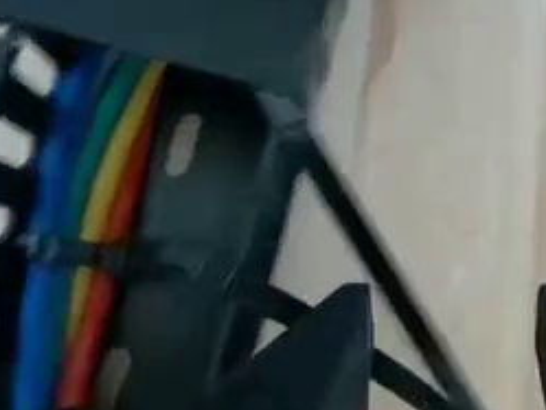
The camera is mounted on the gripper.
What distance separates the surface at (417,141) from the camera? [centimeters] roughly 16.6 centimeters
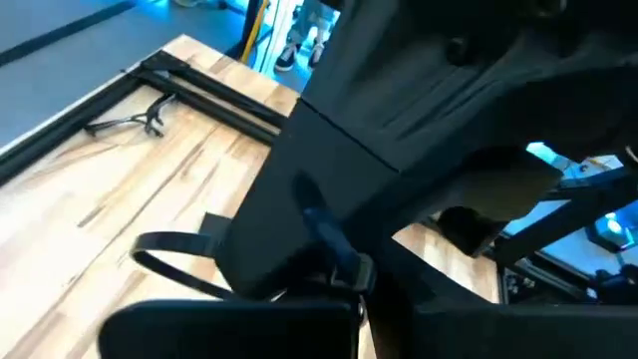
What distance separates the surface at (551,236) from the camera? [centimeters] roughly 52.8 centimeters
